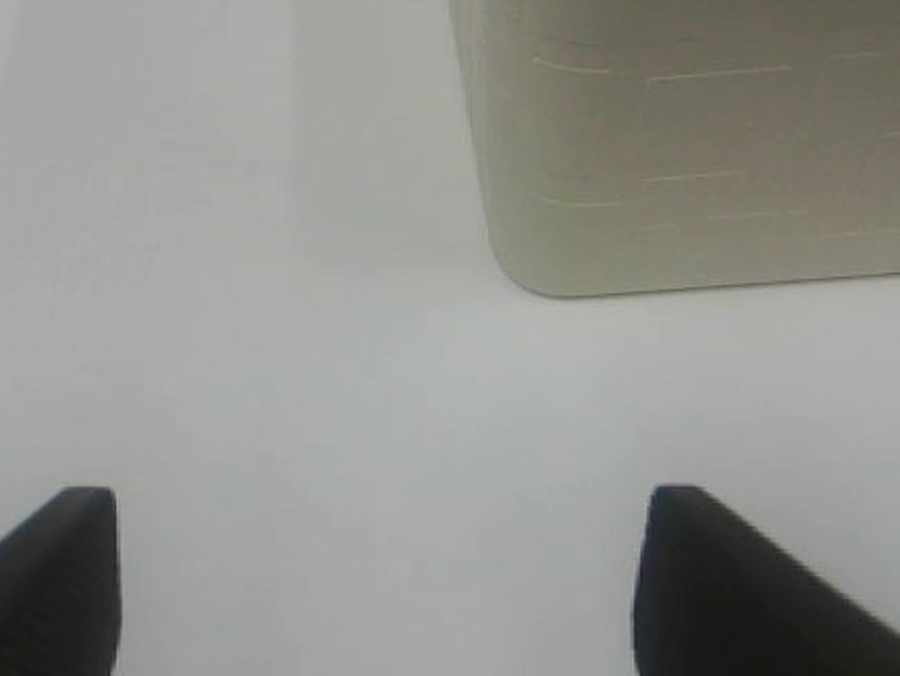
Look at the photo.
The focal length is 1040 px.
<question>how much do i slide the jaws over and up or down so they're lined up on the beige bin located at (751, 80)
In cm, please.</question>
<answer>13 cm right, 1 cm up</answer>
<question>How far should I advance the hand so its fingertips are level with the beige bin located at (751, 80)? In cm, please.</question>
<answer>25 cm</answer>
